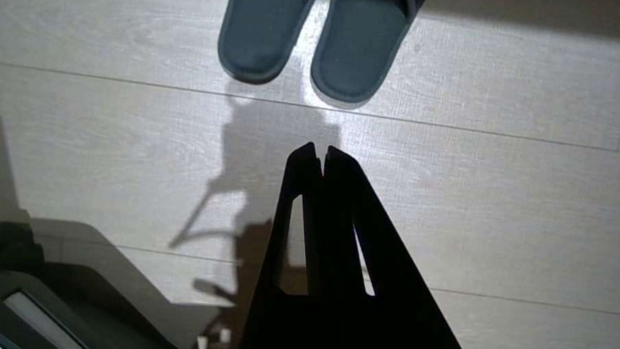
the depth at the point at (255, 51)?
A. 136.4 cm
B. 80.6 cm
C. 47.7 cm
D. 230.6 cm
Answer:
C
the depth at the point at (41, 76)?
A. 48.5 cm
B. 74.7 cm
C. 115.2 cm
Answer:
A
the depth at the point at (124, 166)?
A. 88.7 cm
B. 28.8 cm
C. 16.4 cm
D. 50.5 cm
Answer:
D
